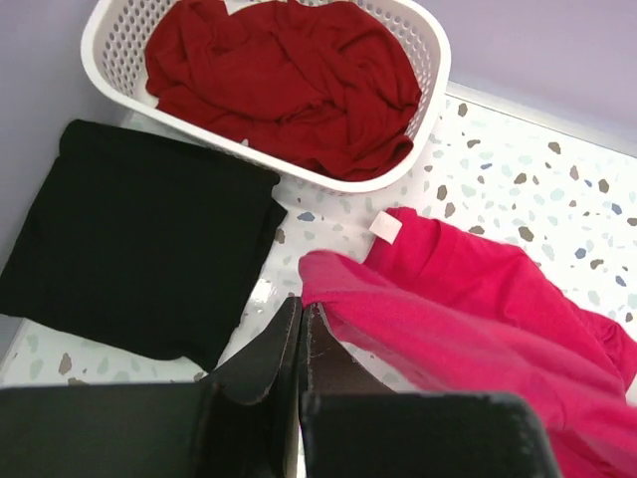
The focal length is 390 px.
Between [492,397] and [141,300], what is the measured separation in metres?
0.409

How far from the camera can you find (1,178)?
0.362m

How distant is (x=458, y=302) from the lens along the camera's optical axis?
0.420 meters

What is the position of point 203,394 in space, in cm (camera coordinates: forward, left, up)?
(3.4, 1.1, -1.4)

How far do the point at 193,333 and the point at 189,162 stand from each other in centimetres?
18.1

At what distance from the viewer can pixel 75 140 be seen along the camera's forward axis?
0.418 m

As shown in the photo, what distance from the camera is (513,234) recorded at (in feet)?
1.519

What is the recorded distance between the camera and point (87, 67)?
1.214 ft

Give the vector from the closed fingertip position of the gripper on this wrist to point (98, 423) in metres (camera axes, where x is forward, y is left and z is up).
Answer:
(-0.117, 0.011, 0.009)

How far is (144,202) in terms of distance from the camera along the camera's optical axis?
41.0 cm

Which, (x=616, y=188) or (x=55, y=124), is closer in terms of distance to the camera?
(x=55, y=124)

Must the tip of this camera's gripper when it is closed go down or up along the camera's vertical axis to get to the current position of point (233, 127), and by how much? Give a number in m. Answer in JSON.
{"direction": "up", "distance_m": 0.147}

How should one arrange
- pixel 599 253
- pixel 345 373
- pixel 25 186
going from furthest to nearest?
pixel 599 253 → pixel 25 186 → pixel 345 373

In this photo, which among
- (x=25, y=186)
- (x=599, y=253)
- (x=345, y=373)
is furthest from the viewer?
(x=599, y=253)

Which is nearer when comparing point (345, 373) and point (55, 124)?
point (345, 373)

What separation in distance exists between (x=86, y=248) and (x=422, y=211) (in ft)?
1.208

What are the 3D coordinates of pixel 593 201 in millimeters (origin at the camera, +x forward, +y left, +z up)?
(482, -337, 51)

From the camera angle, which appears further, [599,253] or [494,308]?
[599,253]

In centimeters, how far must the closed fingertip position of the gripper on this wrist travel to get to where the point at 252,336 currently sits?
28.3

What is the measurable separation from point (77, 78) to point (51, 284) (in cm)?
22.3

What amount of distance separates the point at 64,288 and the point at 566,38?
0.587m

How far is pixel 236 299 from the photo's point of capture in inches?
15.67

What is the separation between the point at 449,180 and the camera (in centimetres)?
47.2

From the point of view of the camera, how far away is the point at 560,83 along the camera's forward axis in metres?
0.471

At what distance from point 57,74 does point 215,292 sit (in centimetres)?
27.3

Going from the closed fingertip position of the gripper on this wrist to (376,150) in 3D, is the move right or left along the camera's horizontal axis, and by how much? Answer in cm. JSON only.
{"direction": "right", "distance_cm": 6.2}

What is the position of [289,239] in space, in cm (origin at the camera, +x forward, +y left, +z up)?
(43.9, 4.0, 0.3)
